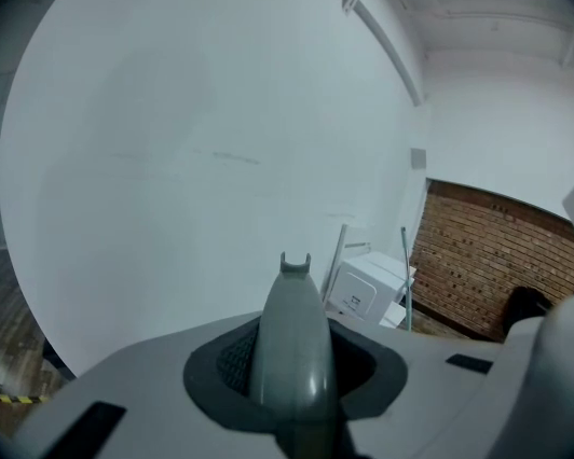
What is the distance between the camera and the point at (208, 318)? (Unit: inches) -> 20.4 in from the camera.
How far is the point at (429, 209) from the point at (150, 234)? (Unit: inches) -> Estimated: 85.7 in.
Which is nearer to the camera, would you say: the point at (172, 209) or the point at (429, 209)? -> The point at (172, 209) is closer to the camera.
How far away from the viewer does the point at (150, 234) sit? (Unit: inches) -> Roughly 13.8 in.
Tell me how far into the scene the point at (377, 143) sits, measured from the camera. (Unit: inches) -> The camera is 33.1 in from the point at (377, 143).
